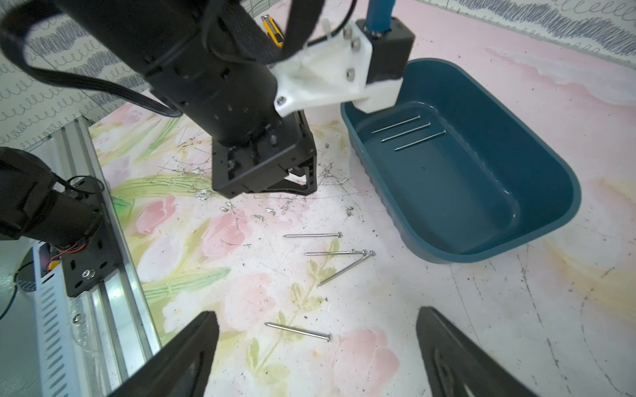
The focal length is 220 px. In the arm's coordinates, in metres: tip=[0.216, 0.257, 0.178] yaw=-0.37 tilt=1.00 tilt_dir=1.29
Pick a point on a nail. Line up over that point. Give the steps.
Nail: at (270, 324)
Where the gripper would land: (337, 329)
Gap right in the picture ≈ -0.075 m
Gap up in the picture ≈ 0.004 m
Picture right, in the arm's axes = (cos(yaw), sin(yaw)) = (cos(-0.37), sin(-0.37)) = (0.932, -0.362)
Picture up, in the arm's axes = (-sin(yaw), cos(yaw)) = (0.362, 0.932)
Move = gap right · picture right + gap up · picture up = -0.075 · (0.932, -0.362) + 0.004 · (0.362, 0.932) = (-0.068, 0.031) m
Target = tip + move = (0.216, 0.257) + (-0.068, 0.031) = (0.148, 0.288) m
Distance to move = √((-0.068)² + 0.031²) = 0.075 m
Lined up before moving (within 0.02 m)? 0.075 ≥ 0.02, so no
